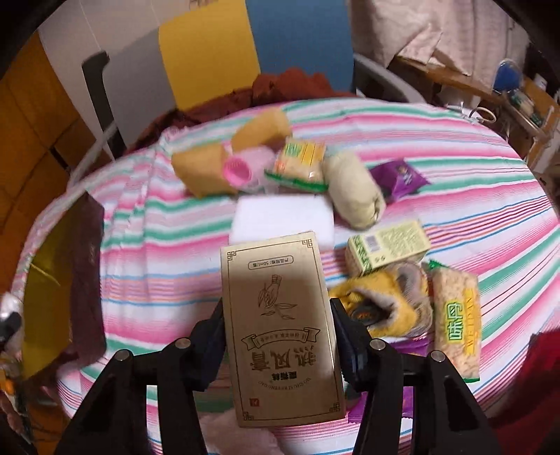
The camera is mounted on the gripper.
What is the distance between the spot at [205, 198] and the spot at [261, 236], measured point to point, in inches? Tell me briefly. A straight line from the spot at [205, 198] to the spot at [261, 236] would be 4.2in long.
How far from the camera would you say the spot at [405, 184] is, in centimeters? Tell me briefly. Measured from the camera, the spot at [405, 184] is 19.0cm away.
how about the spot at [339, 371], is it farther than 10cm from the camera no
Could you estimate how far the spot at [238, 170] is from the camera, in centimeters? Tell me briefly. The spot at [238, 170] is at a depth of 20.4cm.
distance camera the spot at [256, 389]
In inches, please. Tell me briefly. The spot at [256, 389] is at a depth of 3.1in.
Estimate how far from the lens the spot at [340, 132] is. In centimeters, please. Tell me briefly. Looking through the camera, the spot at [340, 132] is about 28.1cm away.
